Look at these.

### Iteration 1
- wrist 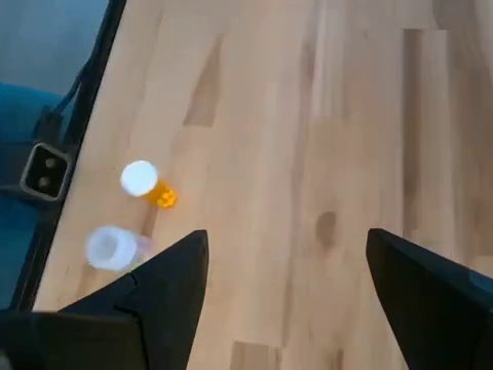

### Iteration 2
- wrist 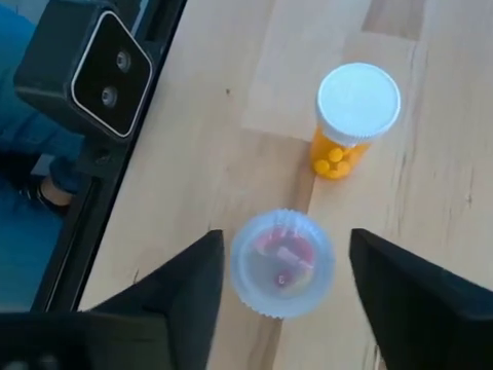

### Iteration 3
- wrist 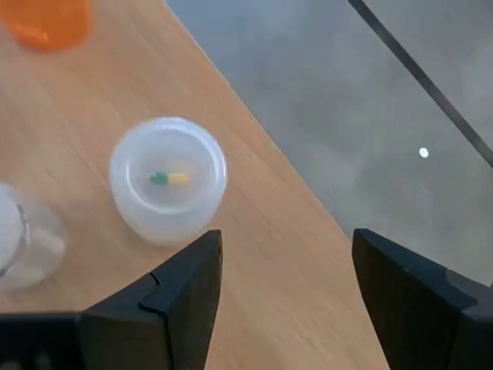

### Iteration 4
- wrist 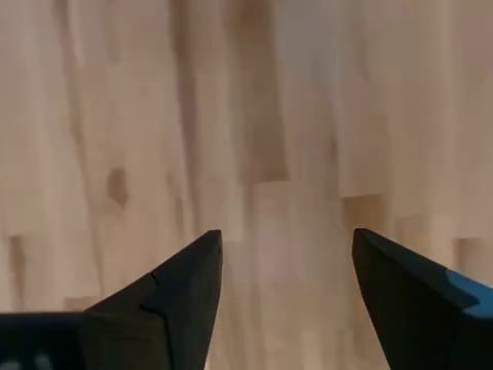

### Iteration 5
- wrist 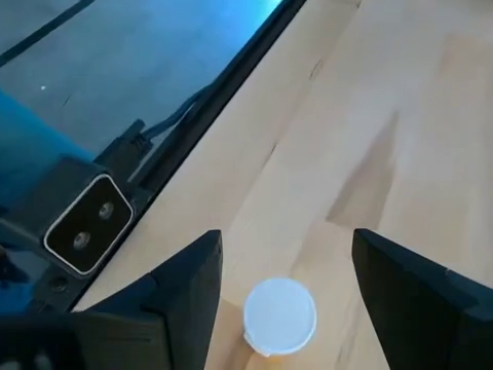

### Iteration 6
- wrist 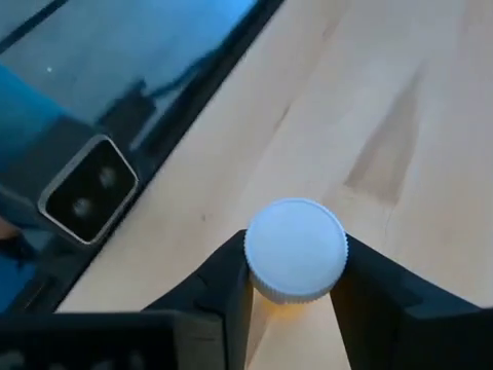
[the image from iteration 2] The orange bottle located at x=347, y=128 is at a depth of 4.1 inches.
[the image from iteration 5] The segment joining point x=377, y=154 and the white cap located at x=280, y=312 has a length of 6.1 inches.
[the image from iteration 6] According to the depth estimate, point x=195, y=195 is 7.5 inches from the camera.
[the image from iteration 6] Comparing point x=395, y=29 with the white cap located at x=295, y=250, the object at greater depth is point x=395, y=29.
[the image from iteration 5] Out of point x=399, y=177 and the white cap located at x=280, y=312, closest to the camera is the white cap located at x=280, y=312.
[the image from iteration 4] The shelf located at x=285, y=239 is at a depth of 11.3 inches.
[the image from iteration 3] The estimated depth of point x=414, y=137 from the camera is 54.4 inches.
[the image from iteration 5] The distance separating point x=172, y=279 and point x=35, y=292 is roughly 5.9 inches.
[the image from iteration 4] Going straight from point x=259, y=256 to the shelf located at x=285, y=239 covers 1.1 inches.
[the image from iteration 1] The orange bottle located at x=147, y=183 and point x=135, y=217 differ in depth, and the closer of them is the orange bottle located at x=147, y=183.
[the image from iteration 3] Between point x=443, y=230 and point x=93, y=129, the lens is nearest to point x=93, y=129.
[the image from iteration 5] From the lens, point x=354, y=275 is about 7.3 inches away.
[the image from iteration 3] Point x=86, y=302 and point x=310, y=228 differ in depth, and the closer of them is point x=86, y=302.
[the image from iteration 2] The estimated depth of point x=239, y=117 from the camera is 6.8 inches.
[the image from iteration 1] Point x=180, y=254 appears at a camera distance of 3.4 inches.
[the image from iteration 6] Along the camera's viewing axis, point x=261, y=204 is 7.3 inches out.
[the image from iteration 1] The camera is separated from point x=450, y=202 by 11.0 inches.
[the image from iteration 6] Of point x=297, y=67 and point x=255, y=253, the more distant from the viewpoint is point x=297, y=67.
